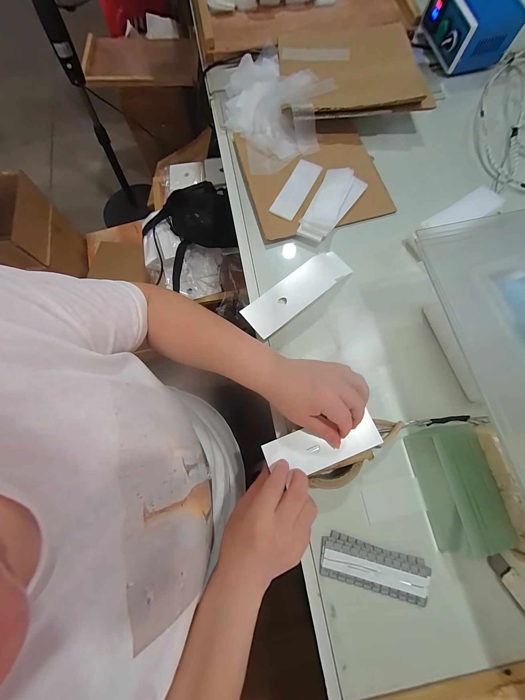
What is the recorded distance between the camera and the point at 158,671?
20.6 centimetres

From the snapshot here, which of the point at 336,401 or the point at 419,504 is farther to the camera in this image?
the point at 419,504

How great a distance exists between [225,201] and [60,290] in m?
0.497

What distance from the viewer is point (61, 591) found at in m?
0.168

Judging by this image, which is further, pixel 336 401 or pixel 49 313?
pixel 336 401

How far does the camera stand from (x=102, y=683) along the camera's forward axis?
164mm

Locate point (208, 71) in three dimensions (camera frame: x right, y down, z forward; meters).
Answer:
(-0.119, -0.617, 0.573)

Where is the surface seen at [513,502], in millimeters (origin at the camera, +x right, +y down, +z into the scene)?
(286, 174, 296)

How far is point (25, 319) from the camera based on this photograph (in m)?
0.204

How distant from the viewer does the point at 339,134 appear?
51.9 cm

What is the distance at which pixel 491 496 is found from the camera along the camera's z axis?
1.043 feet

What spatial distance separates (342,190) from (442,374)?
1.149 feet

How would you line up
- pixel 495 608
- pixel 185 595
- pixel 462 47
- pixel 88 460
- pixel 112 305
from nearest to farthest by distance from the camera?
pixel 88 460 → pixel 185 595 → pixel 112 305 → pixel 495 608 → pixel 462 47

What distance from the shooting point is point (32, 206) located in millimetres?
833

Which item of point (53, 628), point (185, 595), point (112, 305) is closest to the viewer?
point (53, 628)

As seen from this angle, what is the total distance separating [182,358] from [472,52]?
2.822 feet

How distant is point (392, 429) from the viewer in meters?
0.352

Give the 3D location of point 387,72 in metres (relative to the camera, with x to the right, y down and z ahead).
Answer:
(0.234, -0.520, 0.485)

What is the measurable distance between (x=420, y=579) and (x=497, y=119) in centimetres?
83.3

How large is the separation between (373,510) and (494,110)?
31.59 inches

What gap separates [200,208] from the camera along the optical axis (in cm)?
65.7

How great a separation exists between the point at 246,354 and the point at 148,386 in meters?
0.119
